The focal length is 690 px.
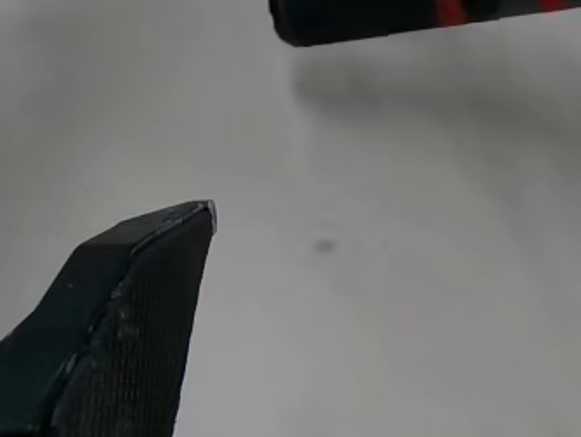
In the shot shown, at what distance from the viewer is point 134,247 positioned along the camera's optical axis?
8.1 cm

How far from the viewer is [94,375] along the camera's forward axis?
0.068 metres

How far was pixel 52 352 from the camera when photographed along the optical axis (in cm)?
6.7

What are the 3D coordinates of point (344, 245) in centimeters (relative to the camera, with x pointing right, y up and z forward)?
(2.2, -1.1, 27.8)

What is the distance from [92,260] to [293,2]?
22.6cm

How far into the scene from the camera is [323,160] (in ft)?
0.989

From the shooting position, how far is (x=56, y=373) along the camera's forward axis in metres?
0.065

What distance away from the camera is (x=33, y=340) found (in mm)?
69

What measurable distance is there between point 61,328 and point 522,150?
0.272 metres

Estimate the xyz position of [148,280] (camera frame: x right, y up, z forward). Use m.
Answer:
(-0.016, -0.007, 0.080)

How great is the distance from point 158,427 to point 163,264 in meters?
0.019

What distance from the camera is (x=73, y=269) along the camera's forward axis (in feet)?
0.258

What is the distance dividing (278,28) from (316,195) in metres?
0.074

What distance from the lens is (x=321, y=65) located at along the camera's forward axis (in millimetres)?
331

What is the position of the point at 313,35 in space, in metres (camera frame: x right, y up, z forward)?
(0.010, 0.078, 0.288)

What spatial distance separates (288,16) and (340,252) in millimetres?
101

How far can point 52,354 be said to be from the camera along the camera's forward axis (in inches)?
2.64
